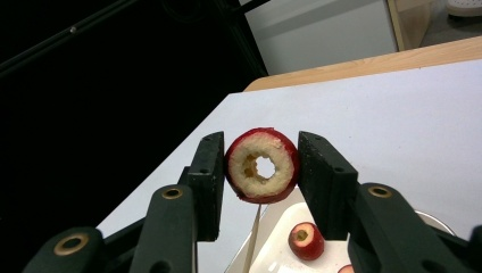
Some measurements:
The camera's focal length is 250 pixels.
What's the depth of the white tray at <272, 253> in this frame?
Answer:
About 0.226 m
